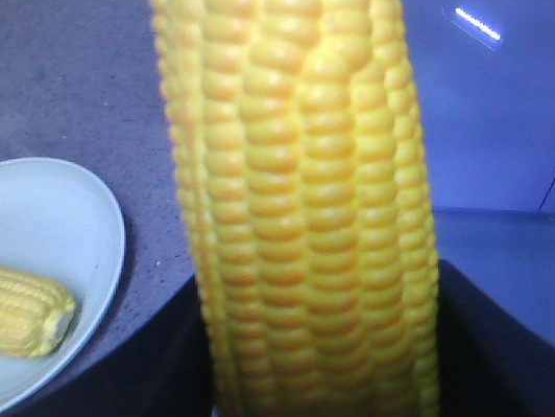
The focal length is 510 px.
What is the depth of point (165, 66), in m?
0.087
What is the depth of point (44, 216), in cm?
41.3
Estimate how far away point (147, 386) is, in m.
0.073
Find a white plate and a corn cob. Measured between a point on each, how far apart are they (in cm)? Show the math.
White plate: pixel (61, 221), depth ≈ 40.9 cm
Corn cob: pixel (288, 87), depth ≈ 7.7 cm
Gap in the image plane ≈ 20.7 cm
Depth gap = 40.9 - 7.7 = 33.2 cm
Distance = √(gap in the image plane² + depth gap²) = √(20.7² + 33.2²) = 39.1 cm
